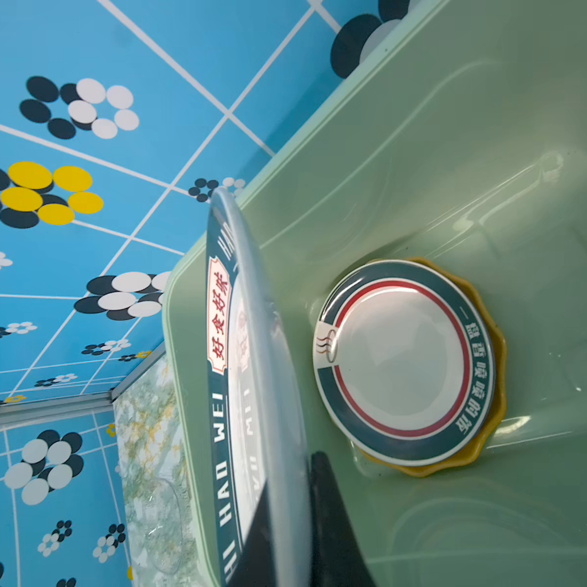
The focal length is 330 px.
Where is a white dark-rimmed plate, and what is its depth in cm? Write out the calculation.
Position in the image: (402, 347)
Edge pixels: (339, 426), (468, 297)
Apparent size = sqrt((468 - 339)**2 + (426 - 297)**2) = 182 px
Actual size ~ 16.7 cm
Depth = focal length * actual size / apparent size = 330 * 16.7 / 182 = 30.3 cm
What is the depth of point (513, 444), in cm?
27.4
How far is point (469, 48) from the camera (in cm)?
17.8
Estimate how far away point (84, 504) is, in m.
0.724
